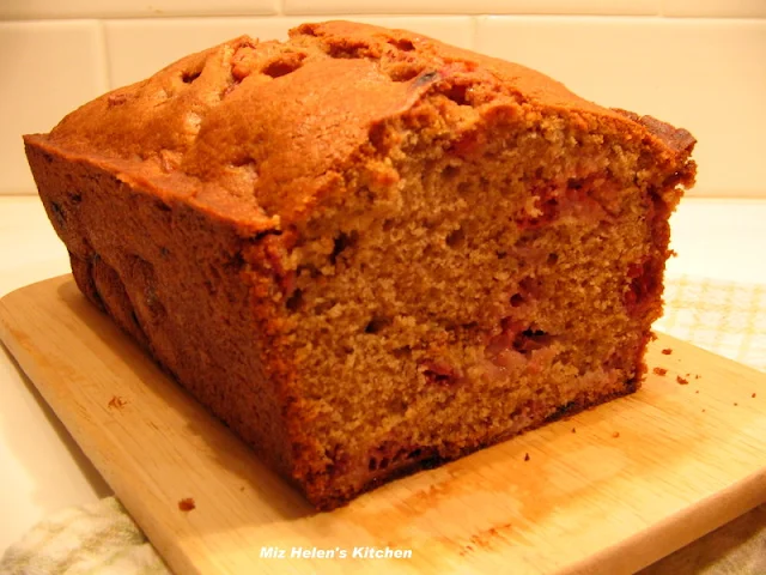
What's the distance from my viewpoint to the loaf of bread? No need to be exact.
12 inches.

Compared to 7 inches, is the loaf of bread wider? Return a boolean.
False

